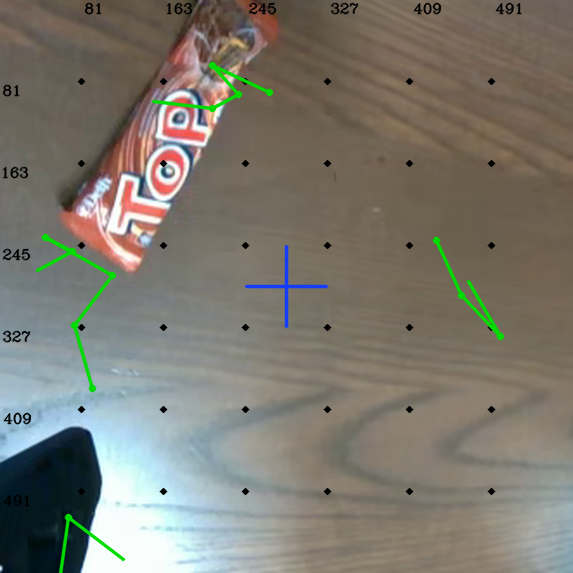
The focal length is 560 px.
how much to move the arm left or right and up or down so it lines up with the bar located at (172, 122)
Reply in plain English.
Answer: Just 10.8 cm to the left and 0.4 cm up.
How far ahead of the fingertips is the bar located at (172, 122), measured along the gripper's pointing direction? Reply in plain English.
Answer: 24.7 cm.
